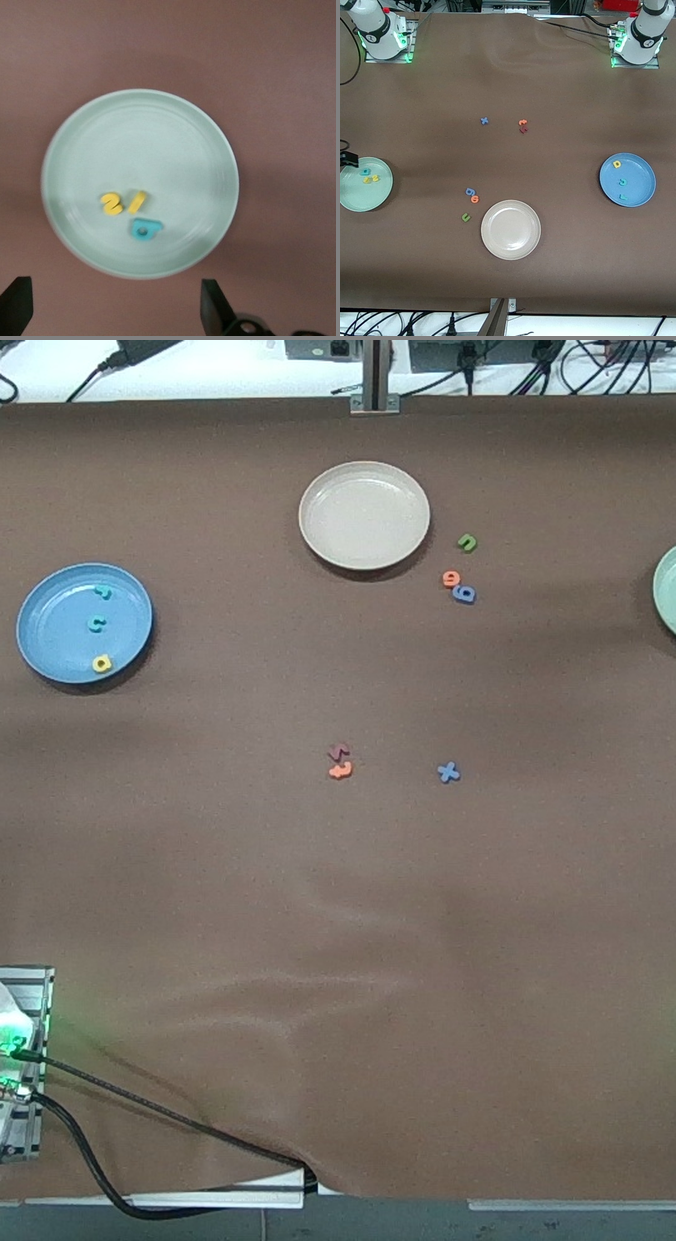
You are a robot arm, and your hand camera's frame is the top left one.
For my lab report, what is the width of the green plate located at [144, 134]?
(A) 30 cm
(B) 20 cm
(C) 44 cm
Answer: (B)
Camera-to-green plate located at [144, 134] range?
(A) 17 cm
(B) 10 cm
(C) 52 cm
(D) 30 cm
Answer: (D)
